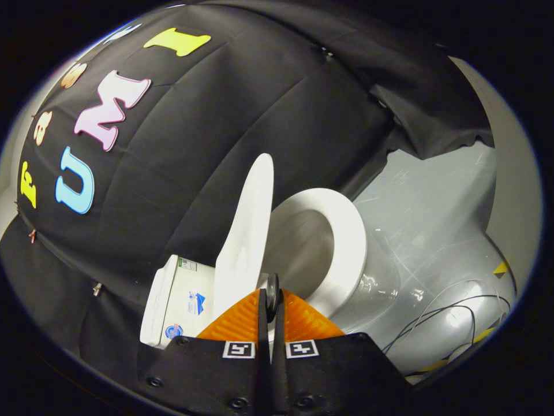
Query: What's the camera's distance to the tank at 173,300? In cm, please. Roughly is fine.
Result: 39 centimeters
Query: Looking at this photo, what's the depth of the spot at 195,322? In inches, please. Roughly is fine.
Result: 15 inches
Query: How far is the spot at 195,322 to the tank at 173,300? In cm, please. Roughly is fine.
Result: 9 centimeters
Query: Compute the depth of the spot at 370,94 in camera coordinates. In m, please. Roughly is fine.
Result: 0.67 meters
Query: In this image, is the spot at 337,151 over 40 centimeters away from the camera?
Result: Yes
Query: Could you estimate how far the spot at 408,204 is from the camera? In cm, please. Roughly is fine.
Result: 66 centimeters
